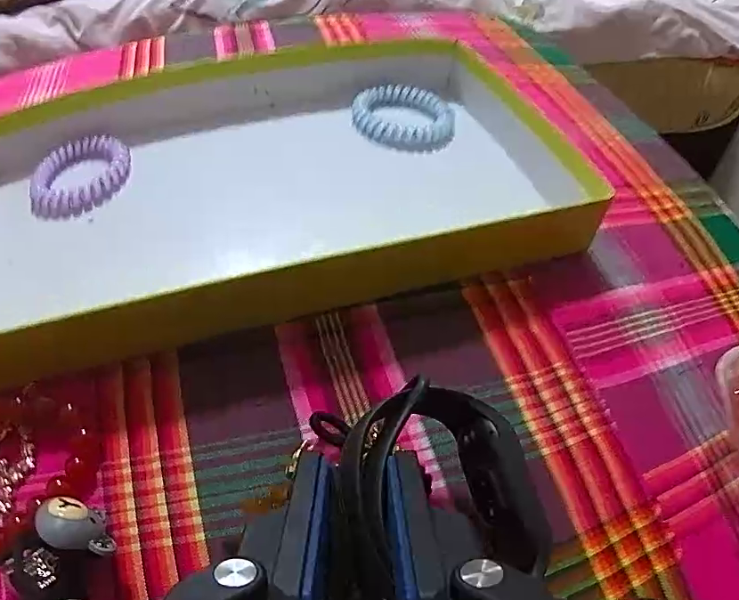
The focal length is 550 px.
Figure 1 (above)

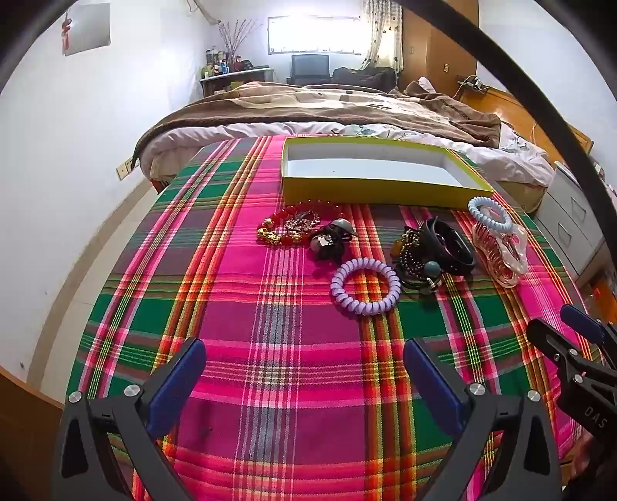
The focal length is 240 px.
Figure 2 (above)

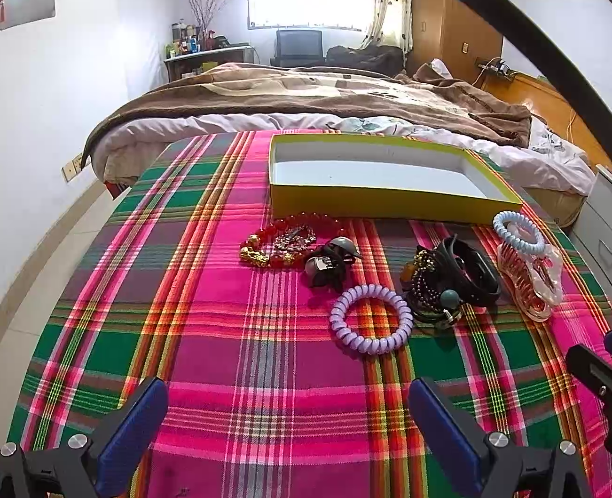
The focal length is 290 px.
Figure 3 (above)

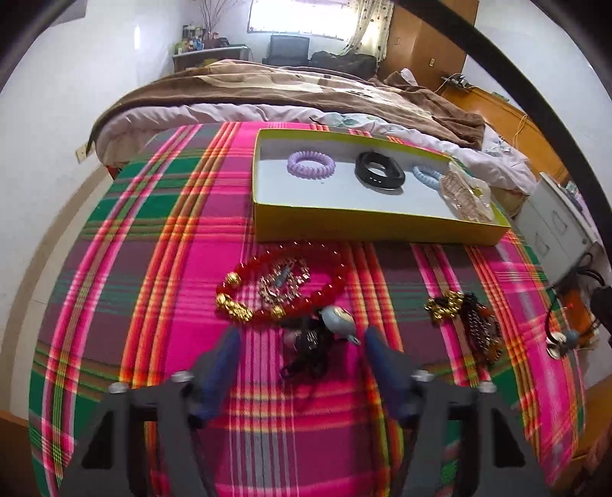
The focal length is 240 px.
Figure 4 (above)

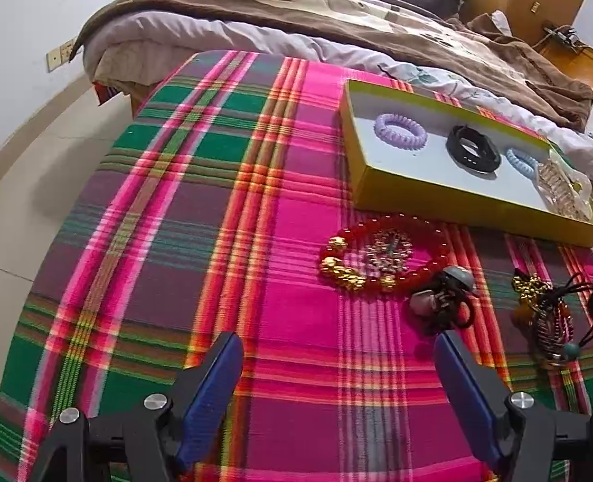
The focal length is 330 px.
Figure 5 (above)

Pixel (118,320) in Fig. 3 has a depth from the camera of 168 millimetres.
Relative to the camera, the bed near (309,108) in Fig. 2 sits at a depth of 822 millimetres.
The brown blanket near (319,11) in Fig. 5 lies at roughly 811 millimetres from the camera.
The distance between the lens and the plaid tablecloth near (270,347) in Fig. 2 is 146 millimetres.
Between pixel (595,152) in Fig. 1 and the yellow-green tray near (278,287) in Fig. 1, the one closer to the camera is the yellow-green tray near (278,287) in Fig. 1.
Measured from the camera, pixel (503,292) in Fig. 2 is 168 millimetres away.
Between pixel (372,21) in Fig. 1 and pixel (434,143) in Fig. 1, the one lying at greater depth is pixel (372,21) in Fig. 1.
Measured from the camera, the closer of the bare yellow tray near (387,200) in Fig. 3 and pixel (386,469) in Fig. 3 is pixel (386,469) in Fig. 3.
